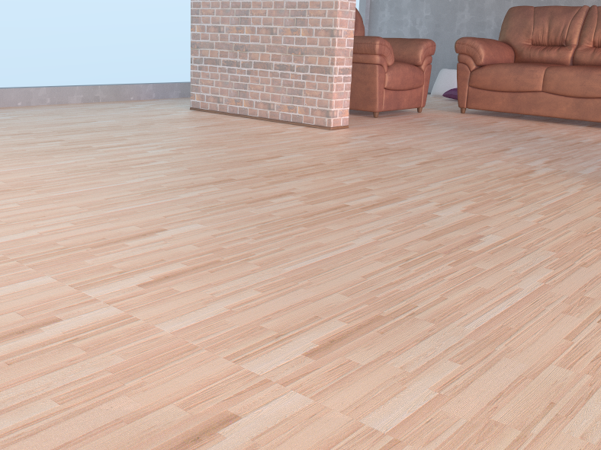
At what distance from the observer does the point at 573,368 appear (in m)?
1.31

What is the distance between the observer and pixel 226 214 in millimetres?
2306

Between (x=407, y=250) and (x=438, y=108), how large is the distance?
15.2ft

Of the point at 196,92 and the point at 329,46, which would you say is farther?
the point at 196,92

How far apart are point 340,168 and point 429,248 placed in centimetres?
125

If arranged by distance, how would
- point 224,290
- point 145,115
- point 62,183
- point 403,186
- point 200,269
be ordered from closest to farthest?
point 224,290 → point 200,269 → point 62,183 → point 403,186 → point 145,115

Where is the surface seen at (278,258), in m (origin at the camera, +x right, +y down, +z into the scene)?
(-0.06, 0.09, 1.87)

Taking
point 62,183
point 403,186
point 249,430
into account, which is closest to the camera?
point 249,430

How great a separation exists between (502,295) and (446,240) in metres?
0.46

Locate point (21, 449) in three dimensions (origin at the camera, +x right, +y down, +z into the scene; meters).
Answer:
(-0.40, 0.33, 0.98)

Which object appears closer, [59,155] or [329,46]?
[59,155]

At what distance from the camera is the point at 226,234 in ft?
6.82

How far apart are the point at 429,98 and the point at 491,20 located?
109 cm

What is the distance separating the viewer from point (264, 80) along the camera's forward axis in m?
4.84

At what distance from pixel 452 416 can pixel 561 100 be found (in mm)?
4845

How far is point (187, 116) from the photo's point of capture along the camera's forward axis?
4.93 meters

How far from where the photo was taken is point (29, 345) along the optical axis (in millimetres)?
1296

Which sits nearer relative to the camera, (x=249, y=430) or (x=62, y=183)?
(x=249, y=430)

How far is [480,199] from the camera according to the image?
8.85ft

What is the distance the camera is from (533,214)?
250 centimetres

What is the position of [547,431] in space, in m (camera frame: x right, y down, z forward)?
(0.40, 0.33, 1.10)

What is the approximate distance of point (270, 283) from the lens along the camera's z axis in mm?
1681

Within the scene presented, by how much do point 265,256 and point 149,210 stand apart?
610 mm
